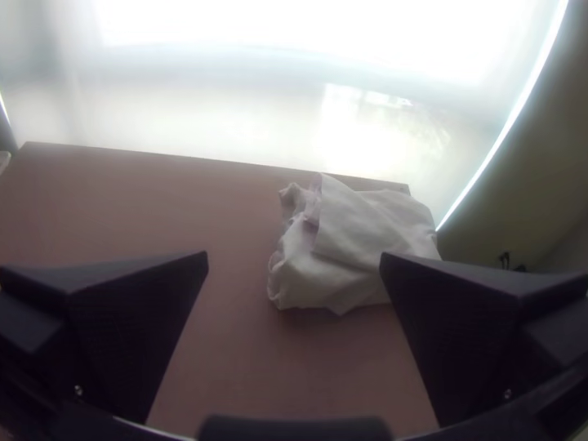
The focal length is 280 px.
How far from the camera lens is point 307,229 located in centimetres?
41.7

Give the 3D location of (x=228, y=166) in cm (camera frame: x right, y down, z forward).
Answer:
(-15.0, -12.2, 61.8)

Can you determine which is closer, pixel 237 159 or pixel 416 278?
pixel 416 278

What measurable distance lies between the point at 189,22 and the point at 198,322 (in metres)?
0.639

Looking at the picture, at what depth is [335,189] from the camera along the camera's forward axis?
1.549 feet

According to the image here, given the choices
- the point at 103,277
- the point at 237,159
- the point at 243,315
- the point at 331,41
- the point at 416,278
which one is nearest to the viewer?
the point at 103,277

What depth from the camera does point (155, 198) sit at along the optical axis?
54.3 centimetres

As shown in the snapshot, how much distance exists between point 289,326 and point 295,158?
49.8 centimetres

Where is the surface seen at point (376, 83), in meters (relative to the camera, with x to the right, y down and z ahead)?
(0.198, -0.321, 0.589)

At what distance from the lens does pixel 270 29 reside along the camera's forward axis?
51.6cm

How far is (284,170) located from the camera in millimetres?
630

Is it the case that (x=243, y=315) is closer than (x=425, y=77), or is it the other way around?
(x=243, y=315)

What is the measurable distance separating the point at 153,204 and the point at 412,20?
67.8 cm

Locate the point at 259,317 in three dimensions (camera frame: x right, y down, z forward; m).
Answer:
(-0.055, 0.157, 0.433)

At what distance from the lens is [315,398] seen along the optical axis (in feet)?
1.190

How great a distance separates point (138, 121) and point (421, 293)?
891 millimetres

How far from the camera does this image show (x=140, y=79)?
62.5cm

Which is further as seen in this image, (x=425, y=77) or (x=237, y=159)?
(x=237, y=159)

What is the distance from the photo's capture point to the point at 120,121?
73.1 centimetres

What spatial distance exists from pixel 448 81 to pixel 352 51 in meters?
0.251

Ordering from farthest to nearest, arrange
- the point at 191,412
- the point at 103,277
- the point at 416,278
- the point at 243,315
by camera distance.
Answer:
the point at 243,315, the point at 191,412, the point at 416,278, the point at 103,277

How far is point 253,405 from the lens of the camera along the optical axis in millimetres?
348

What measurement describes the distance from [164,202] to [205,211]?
0.309ft
